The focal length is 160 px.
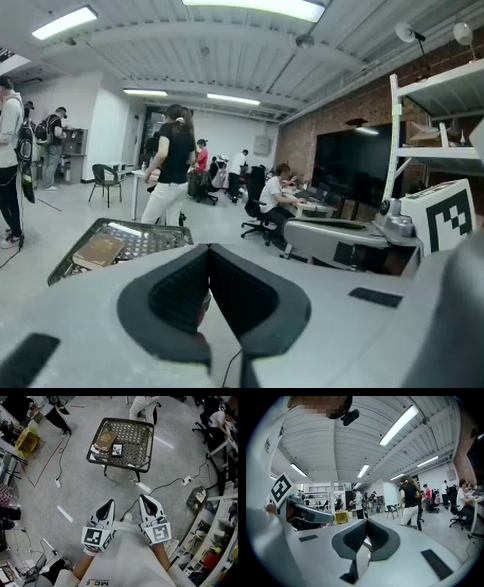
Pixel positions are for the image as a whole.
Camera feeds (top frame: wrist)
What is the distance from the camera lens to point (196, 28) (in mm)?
1264

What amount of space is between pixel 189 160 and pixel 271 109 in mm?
3826

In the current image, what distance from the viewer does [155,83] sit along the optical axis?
296.6 centimetres

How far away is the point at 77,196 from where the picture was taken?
6.418 ft

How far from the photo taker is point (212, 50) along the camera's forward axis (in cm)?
190.2

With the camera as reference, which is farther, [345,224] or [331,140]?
[331,140]

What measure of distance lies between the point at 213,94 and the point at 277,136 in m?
2.782

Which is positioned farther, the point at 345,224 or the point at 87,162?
the point at 87,162

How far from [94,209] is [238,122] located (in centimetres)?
459.5

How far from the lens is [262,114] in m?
4.745

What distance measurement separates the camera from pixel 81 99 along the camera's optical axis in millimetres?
2066

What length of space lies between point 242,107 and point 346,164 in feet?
11.779

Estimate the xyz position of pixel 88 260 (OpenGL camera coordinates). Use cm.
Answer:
(-56.6, -29.1, -43.2)

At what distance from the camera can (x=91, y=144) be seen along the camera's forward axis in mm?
2498

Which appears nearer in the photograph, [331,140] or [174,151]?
[174,151]

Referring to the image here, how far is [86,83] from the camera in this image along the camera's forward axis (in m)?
1.990

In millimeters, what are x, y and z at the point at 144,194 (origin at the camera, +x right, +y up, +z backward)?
(-2109, -70, -3087)
